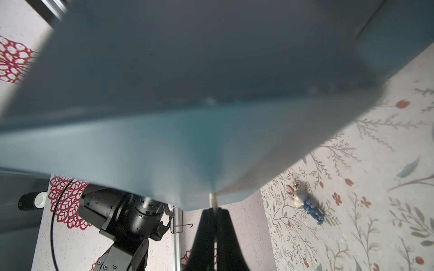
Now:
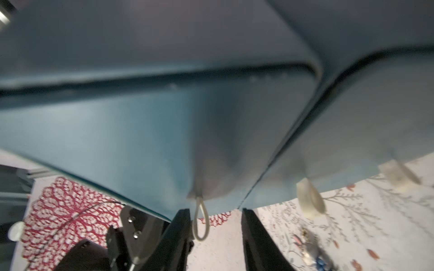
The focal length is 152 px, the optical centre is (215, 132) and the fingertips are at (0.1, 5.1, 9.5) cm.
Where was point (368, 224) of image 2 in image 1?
[347, 156]
